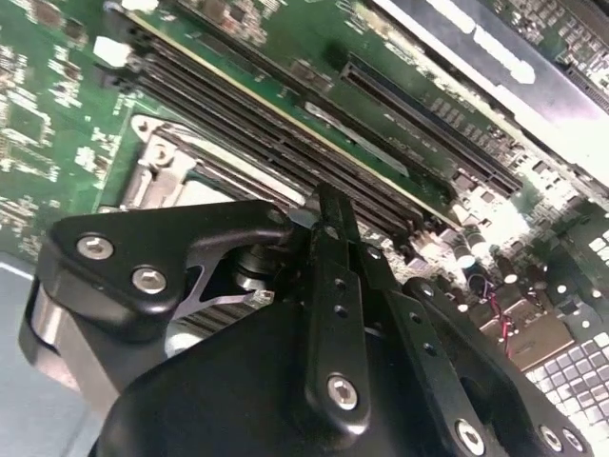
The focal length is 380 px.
Input: For the surface at (242,404) and the surface at (209,174), which is farther from the camera?
Output: surface at (209,174)
Input: Next, the distance between the surface at (104,128) and the surface at (414,339). Report lengths in centimeters. A rough figure will do. Digits only.
Output: 16
Input: Give the depth of the surface at (388,359) relative to the camera. Report lengths in centimeters. A rough figure will do. Digits only.
Output: 8
Input: Which is nearest the camera out of the surface at (395,222) and the surface at (310,334)?
Output: surface at (310,334)
Input: So how far is the surface at (310,334) from the surface at (388,359)? Report lengths in centimeters. A rough figure will do. Digits only.
Output: 2
Input: In three-dimensional space, how far apart are the surface at (242,404) and the surface at (209,174)? Report lengths in centimeters. A rough figure will do. Digits only.
Output: 13
